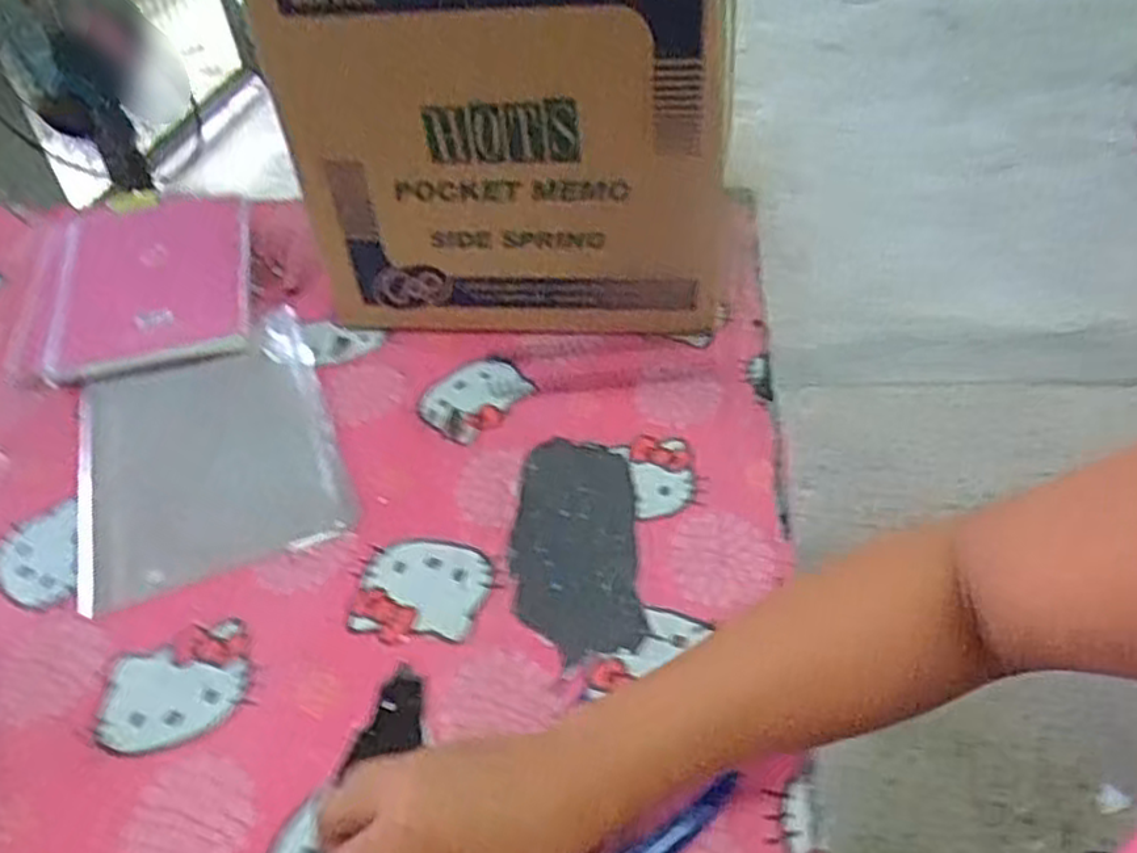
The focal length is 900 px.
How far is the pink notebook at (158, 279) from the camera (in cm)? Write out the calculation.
Edges: (51, 303), (249, 303)
Actual size ≈ 17.0 cm
Apparent size = 249 − 51 = 198 px
Distance from the camera = focal length × actual size / apparent size = 900 × 17.0 / 198 = 77.3 cm
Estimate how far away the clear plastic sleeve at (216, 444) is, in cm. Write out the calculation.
Edges: (76, 516), (335, 430)
Actual size ≈ 19.2 cm
Apparent size = √((335 − 76)² + (516 − 430)²) = 273 px
Distance from the camera = focal length × actual size / apparent size = 900 × 19.2 / 273 = 63.3 cm
